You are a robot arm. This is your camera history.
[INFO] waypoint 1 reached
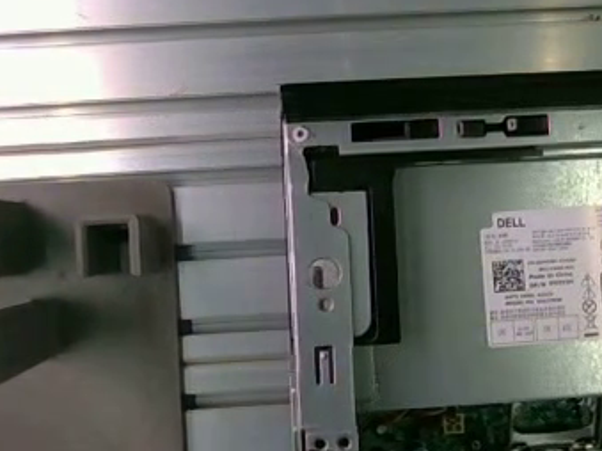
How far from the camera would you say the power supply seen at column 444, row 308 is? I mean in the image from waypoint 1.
~22.0 cm
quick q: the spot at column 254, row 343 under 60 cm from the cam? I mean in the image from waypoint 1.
Yep
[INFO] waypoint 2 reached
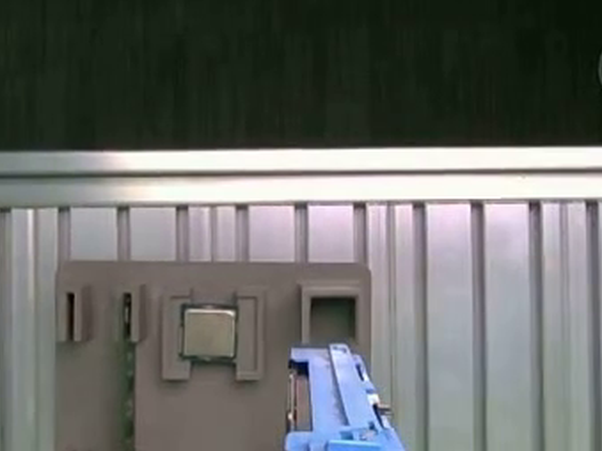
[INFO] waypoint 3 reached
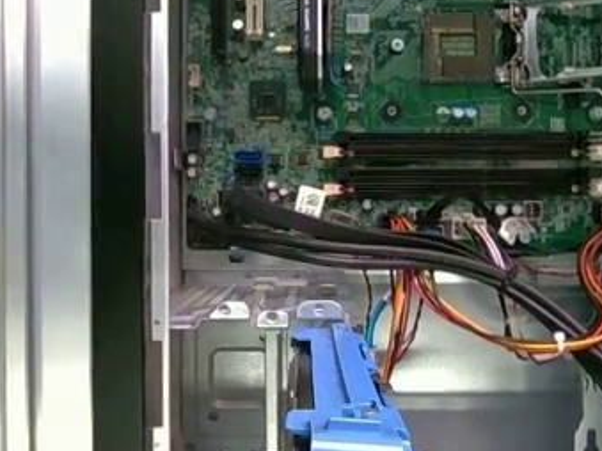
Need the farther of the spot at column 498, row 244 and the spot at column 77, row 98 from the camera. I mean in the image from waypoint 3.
The spot at column 77, row 98
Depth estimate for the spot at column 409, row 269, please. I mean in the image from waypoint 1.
~22.0 cm
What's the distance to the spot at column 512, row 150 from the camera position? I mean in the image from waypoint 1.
~21.5 cm
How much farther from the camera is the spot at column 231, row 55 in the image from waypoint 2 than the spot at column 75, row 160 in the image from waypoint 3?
86.8 cm
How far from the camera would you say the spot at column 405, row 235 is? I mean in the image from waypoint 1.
~22.0 cm
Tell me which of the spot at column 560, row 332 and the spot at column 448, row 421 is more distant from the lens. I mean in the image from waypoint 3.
The spot at column 448, row 421
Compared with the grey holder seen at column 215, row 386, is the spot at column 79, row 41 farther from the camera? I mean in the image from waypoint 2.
Yep
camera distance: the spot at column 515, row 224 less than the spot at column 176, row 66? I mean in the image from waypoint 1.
Yep
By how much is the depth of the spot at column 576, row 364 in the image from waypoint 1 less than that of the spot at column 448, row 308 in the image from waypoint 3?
12.0 cm
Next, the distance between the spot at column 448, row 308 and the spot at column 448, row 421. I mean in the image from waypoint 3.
~11.4 cm
